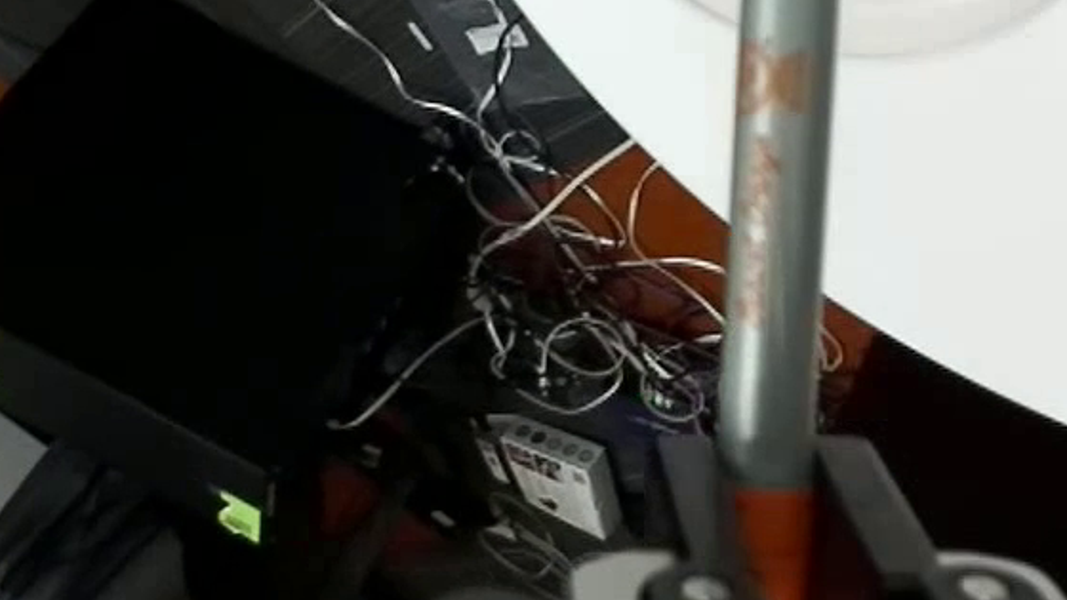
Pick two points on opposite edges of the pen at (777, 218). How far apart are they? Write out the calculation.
True size ≈ 1.1 cm
Endpoints: (730, 216), (824, 220)
Size in pixels = √((824 - 730)² + (220 - 216)²) = 94 px
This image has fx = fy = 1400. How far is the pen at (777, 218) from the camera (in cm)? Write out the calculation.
Distance = focal length × true size / size in pixels = 1400 × 1.1 / 94 = 16.4 cm
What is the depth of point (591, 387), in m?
2.327
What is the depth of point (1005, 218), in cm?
41.3
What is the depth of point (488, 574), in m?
3.605
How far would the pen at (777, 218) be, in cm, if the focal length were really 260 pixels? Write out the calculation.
Distance = focal length × true size / size in pixels = 260 × 1.1 / 94 = 3.0 cm
